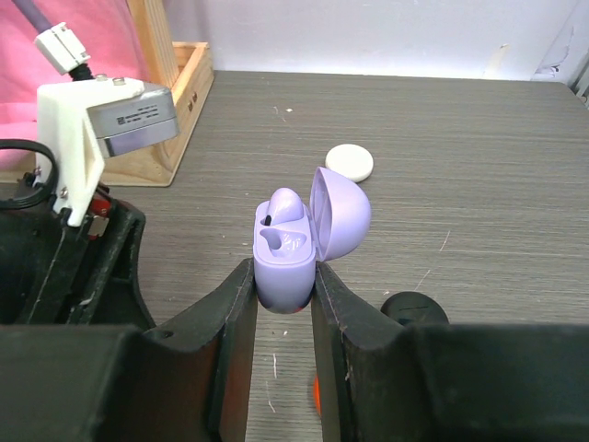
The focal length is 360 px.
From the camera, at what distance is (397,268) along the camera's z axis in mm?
302

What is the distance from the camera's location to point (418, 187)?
0.37 m

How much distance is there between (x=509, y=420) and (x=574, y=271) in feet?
1.15

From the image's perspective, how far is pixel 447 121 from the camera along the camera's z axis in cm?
45.0

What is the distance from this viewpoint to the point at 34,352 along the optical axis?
1.29 inches

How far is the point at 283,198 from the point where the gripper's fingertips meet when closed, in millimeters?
33

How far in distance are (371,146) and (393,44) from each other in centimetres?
21.6

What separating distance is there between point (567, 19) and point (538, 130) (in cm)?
18.6

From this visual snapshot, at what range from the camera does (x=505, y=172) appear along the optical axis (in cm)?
38.5

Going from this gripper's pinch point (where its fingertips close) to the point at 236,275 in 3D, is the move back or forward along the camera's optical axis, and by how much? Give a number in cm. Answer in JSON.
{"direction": "back", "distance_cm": 2.5}

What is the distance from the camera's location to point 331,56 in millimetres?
544

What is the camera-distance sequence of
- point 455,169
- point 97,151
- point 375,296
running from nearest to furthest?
point 97,151 → point 375,296 → point 455,169

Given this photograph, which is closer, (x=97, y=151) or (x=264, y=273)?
(x=264, y=273)

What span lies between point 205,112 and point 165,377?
45.5 centimetres

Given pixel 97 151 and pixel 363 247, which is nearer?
pixel 97 151

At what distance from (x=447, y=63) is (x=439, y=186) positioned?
27.7 centimetres

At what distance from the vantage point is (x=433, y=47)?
20.70 inches

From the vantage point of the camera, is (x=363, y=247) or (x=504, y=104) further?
(x=504, y=104)

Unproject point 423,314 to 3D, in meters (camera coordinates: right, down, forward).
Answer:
(0.094, 0.062, 0.252)

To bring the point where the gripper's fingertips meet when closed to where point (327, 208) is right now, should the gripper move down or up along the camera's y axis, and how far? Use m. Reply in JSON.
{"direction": "up", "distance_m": 0.023}

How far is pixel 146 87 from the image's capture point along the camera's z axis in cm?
16.7

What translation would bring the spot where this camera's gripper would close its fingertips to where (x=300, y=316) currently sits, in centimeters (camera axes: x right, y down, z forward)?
(1.0, 5.1, 12.3)

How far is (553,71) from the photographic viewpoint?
53.6 centimetres

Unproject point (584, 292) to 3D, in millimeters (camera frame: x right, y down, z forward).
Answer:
(237, 54, 288)

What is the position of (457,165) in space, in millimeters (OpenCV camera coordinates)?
(184, -65, 393)

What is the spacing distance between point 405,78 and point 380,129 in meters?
0.14

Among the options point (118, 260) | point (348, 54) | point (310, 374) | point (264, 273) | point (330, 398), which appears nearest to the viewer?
point (330, 398)
